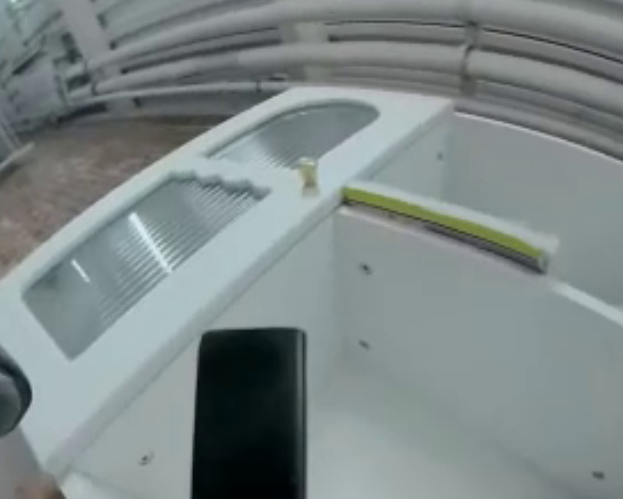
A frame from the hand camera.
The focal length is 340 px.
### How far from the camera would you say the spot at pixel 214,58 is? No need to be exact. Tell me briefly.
I'd say 153 cm.

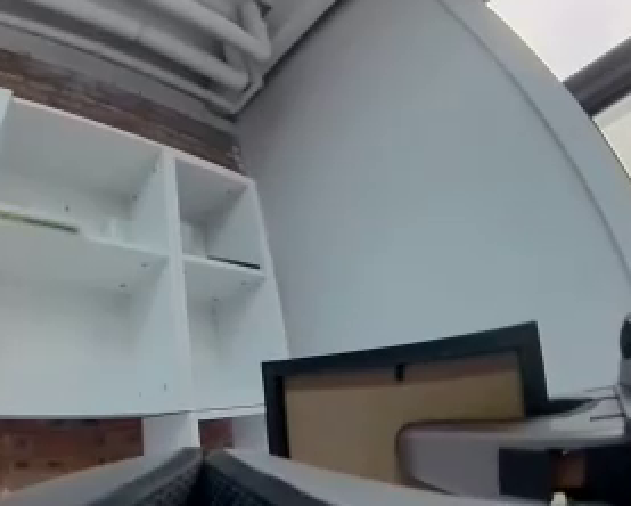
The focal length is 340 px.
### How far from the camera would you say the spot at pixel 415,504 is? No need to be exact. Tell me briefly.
I'd say 7 cm.

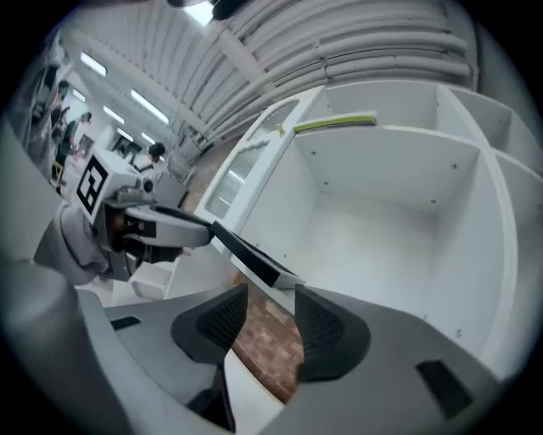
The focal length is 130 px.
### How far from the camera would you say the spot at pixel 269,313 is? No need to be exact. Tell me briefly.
I'd say 43 cm.

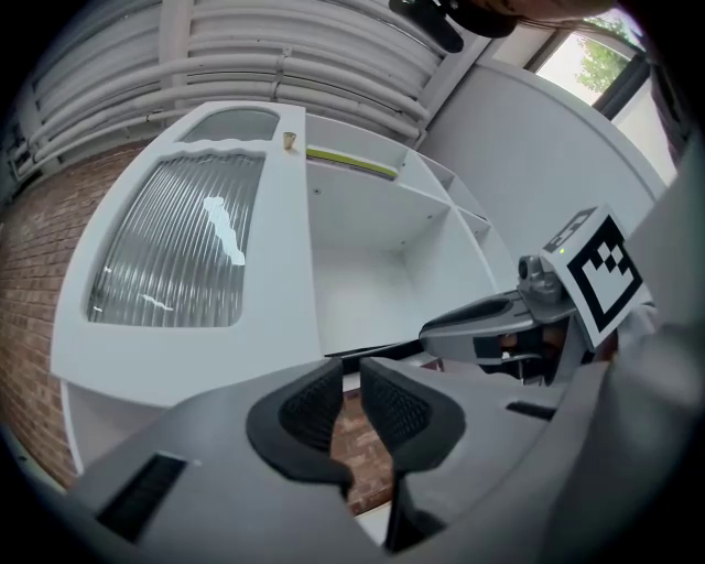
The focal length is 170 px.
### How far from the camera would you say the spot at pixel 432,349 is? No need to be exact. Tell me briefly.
I'd say 14 cm.

